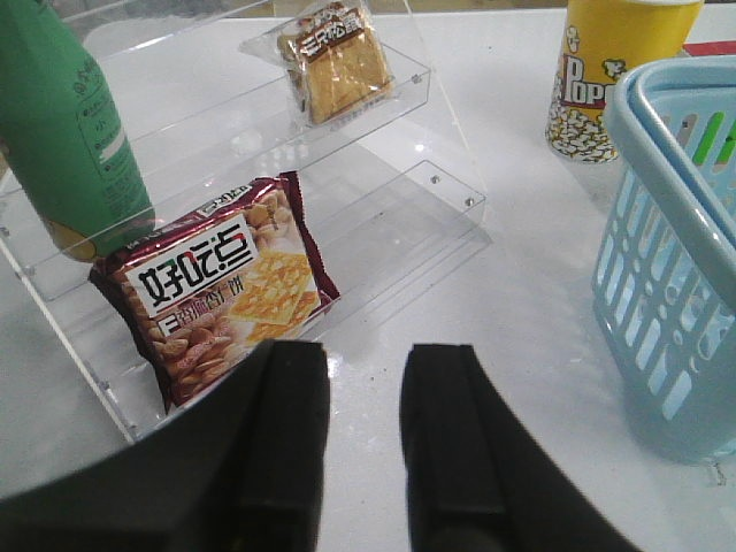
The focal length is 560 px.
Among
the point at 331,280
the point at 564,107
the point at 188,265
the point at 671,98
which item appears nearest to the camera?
the point at 188,265

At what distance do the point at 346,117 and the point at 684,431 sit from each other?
32.2 centimetres

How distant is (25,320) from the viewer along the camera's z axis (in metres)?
0.47

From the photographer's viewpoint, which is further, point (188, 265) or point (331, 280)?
point (331, 280)

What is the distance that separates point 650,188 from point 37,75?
0.32m

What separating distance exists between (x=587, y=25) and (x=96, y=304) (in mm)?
488

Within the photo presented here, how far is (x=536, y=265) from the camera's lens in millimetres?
501

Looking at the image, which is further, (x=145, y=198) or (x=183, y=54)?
(x=183, y=54)

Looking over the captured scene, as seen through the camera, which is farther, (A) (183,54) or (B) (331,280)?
(A) (183,54)

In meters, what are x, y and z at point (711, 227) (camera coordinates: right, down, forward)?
(0.162, -0.011, 0.269)

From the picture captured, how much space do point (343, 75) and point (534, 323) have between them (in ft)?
0.82

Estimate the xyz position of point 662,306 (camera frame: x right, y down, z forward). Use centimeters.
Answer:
(18.2, 3.5, 35.3)

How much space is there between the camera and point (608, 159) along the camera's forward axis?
594 millimetres

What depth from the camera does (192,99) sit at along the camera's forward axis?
2.284 ft

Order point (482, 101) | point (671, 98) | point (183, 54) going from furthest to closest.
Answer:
point (183, 54) > point (482, 101) > point (671, 98)

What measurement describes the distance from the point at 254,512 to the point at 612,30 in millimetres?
523

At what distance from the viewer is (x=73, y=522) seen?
2.33 inches

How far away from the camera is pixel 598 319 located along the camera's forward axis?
458 millimetres

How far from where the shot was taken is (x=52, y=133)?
0.30 meters

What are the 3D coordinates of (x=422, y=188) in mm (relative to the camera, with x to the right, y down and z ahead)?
(55, -64, 574)

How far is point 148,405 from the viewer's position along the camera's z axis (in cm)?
40.8

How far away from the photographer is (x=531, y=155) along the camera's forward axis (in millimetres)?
609

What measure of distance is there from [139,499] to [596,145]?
592mm
